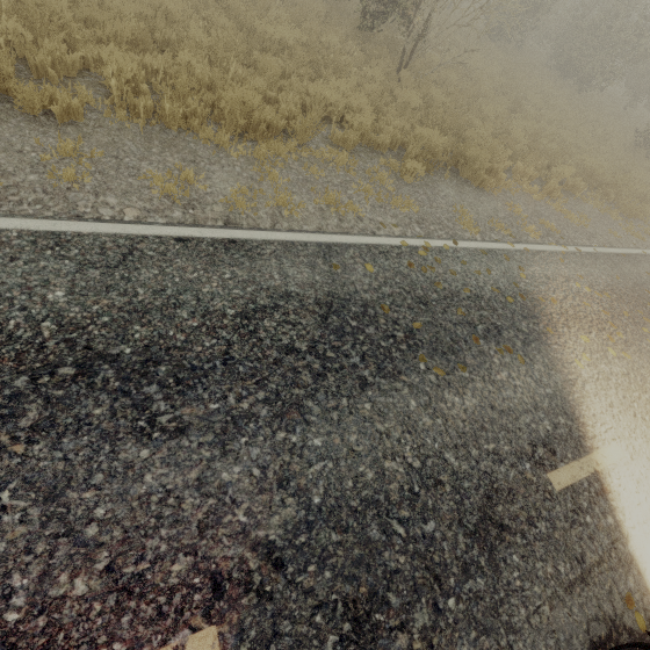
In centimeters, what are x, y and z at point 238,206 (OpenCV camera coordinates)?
(-117, -161, 490)

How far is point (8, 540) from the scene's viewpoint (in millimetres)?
2116

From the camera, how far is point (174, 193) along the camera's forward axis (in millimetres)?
4620

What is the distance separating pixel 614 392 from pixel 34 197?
7.71 metres

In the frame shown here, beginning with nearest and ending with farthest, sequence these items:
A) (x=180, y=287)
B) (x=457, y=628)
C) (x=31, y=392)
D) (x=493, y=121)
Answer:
(x=31, y=392), (x=457, y=628), (x=180, y=287), (x=493, y=121)

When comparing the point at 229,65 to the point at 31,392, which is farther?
the point at 229,65

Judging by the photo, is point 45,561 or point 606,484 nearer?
point 45,561

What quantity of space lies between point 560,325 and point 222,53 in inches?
309

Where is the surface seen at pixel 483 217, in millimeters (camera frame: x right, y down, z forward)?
(3295, -2260, 7849)

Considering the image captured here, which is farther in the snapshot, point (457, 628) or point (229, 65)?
point (229, 65)

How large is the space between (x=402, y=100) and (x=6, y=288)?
957cm

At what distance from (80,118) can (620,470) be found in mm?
8023

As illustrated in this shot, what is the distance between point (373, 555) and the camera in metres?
2.89

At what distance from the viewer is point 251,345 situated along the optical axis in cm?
355

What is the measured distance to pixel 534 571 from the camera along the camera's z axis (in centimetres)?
337

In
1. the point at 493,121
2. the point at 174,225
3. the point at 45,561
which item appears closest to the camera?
the point at 45,561

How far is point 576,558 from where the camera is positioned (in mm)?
3618

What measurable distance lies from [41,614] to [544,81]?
2683cm

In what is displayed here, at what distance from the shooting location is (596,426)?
4.85 meters

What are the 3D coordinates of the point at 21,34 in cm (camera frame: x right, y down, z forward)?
(-465, -446, 536)

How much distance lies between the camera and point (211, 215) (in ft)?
15.3

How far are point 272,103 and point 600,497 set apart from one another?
8.08 meters

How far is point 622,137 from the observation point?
18.1 meters
